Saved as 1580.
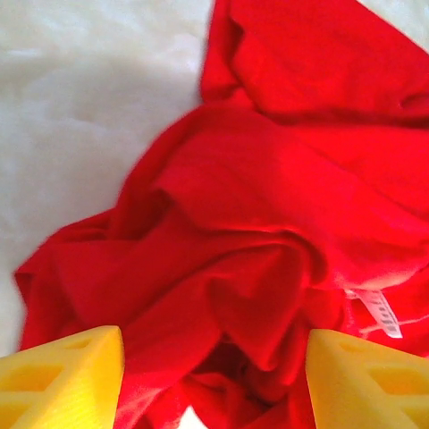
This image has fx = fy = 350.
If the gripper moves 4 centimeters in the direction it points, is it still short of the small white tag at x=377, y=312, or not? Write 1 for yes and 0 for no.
1
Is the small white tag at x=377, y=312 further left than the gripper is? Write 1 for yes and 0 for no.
0
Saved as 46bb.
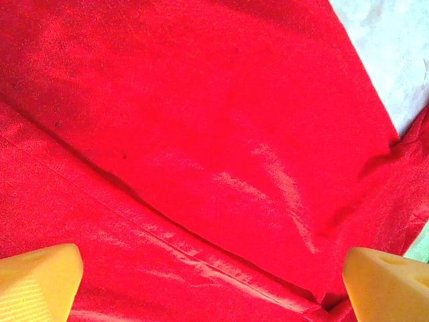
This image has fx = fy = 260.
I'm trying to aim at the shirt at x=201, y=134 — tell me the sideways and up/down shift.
0.7 centimeters to the left; 1.1 centimeters up
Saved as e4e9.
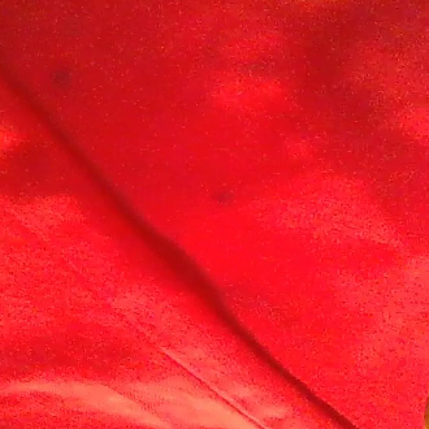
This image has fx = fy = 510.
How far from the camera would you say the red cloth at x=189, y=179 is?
approximately 9.9 centimeters
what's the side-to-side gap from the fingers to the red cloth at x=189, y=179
0.3 centimeters to the right
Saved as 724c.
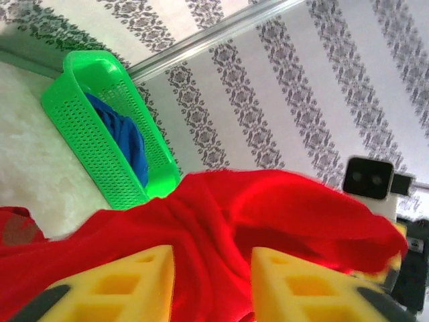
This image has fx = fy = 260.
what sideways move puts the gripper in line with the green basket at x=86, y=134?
21.9 centimeters to the left
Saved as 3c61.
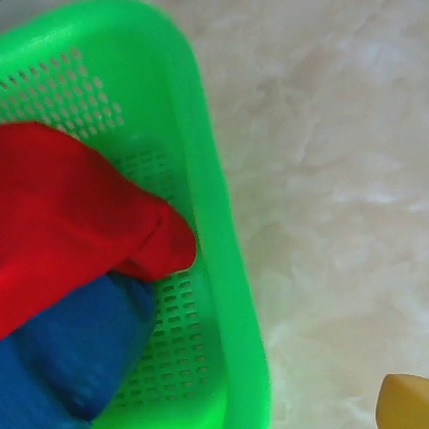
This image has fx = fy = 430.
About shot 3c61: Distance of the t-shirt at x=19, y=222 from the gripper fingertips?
approximately 16.8 centimeters
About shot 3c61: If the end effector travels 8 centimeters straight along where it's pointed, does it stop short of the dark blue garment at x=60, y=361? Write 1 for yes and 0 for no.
1
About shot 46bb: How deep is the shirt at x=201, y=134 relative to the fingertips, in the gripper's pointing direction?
approximately 9.9 centimeters
